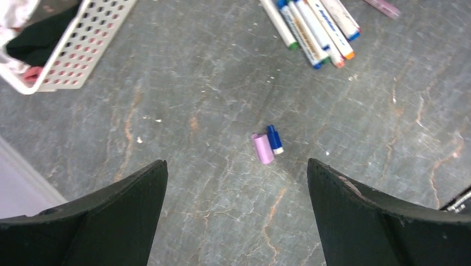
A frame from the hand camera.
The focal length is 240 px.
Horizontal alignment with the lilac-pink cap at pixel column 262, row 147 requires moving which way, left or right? right
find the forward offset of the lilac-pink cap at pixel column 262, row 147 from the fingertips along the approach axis around 11.5 centimeters
